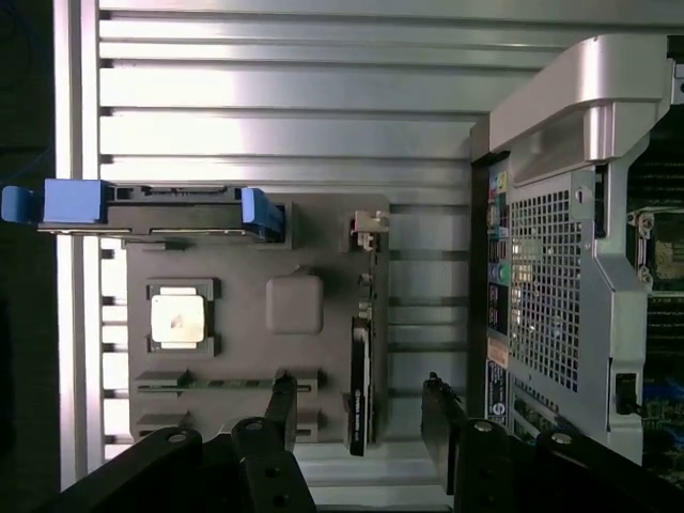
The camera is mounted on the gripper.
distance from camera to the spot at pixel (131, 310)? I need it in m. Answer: That's 0.347 meters.
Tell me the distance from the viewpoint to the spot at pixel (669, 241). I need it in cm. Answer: Somewhere near 34.8 centimeters.
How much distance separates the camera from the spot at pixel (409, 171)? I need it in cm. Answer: 36.0 centimeters, roughly.
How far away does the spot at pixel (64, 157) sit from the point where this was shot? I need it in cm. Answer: About 35.1 centimeters from the camera.
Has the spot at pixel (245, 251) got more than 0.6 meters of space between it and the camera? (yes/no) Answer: no
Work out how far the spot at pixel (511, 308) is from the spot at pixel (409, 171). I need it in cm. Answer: 14.0 centimeters or so.
